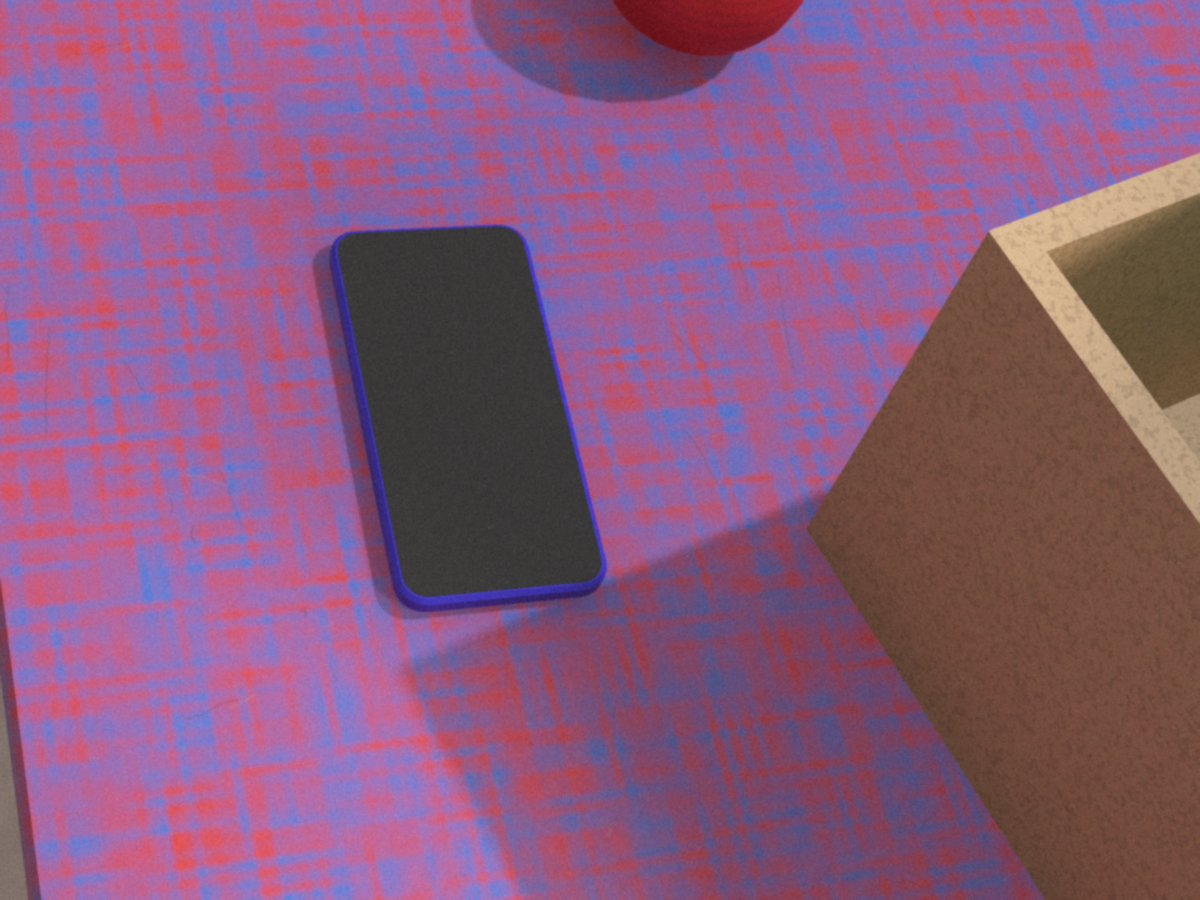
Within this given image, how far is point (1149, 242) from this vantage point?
0.676 meters

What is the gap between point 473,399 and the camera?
76.6 centimetres

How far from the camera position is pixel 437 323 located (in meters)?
0.778

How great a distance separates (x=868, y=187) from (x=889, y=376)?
0.277 feet

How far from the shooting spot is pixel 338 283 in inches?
30.67

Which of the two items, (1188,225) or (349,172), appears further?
(349,172)

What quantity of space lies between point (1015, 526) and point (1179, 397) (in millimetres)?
188

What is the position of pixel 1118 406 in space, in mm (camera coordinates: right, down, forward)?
(138, -12, 616)

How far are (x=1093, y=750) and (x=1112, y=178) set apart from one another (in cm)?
29.6

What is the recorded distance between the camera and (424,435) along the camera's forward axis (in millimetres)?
754

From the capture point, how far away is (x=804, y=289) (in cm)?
83.2

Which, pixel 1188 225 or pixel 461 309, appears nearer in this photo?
pixel 1188 225

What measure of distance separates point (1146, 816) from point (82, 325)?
36.9 centimetres

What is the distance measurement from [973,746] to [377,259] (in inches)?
10.10

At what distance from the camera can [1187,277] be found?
0.722 meters

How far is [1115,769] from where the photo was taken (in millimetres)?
671

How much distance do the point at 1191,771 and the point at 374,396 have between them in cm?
28.6

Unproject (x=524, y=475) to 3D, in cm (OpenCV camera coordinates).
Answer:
(-2.5, 0.8, 75.5)

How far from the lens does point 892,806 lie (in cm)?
73.2

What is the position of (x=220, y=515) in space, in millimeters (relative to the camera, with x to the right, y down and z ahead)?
(-120, 21, 731)
